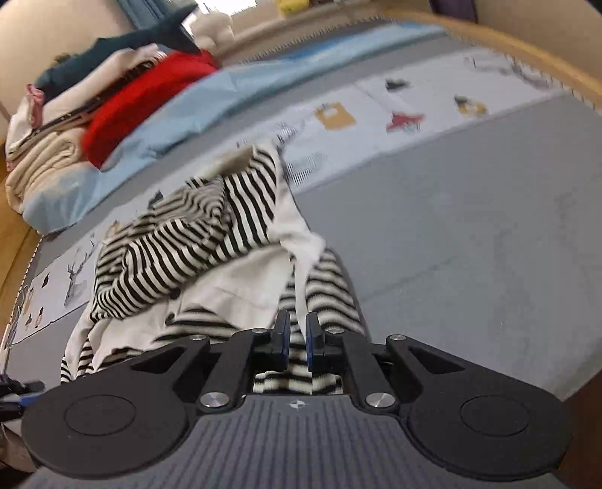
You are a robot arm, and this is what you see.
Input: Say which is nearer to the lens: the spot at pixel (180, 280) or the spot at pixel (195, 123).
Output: The spot at pixel (180, 280)
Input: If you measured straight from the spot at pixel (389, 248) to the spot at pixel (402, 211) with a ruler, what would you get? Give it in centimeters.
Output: 5.7 cm
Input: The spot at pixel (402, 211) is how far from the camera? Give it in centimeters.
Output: 32.9 cm
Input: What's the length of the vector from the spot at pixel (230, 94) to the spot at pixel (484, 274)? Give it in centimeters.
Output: 78.4 cm
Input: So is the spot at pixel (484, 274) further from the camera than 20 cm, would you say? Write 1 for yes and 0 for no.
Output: 1
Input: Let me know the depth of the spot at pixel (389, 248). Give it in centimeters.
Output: 30.7 cm
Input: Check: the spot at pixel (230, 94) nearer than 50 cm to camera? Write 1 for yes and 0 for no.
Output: 0
